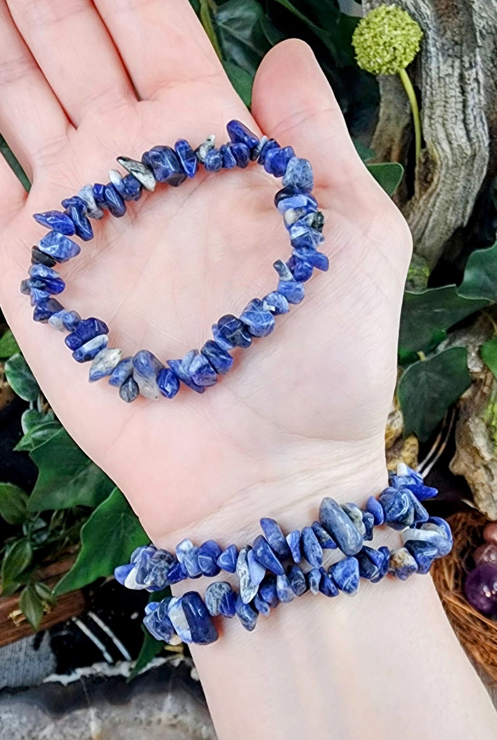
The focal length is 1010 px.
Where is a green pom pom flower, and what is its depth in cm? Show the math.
Location: (386, 40)
Endpoints: (365, 69), (407, 12)
Span in the image = √((407 − 365)² + (69 − 12)²) = 71 px
Real span ≈ 1.8 cm
Depth = focal length × real span / span in the image = 1010 × 1.8 / 71 = 25.6 cm
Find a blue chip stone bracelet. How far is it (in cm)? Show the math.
Location: (287, 562)
Endpoints: (150, 602), (438, 517)
Span in the image = √((438 − 150)² + (602 − 517)²) = 300 px
Real span ≈ 6.9 cm
Depth = focal length × real span / span in the image = 1010 × 6.9 / 300 = 23.2 cm
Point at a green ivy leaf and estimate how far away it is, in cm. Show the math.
Location: (104, 542)
Endpoints: (58, 595), (129, 506)
Span in the image = √((129 − 58)² + (595 − 506)²) = 114 px
Real span ≈ 3.3 cm
Depth = focal length × real span / span in the image = 1010 × 3.3 / 114 = 29.2 cm
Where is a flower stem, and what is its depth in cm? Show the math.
Location: (413, 109)
Endpoints: (404, 69), (418, 161)
Span in the image = √((418 − 404)² + (161 − 69)²) = 93 px
Real span ≈ 2.6 cm
Depth = focal length × real span / span in the image = 1010 × 2.6 / 93 = 28.2 cm
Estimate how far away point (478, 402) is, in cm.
31.7
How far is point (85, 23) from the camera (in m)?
0.274
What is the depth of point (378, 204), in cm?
24.2
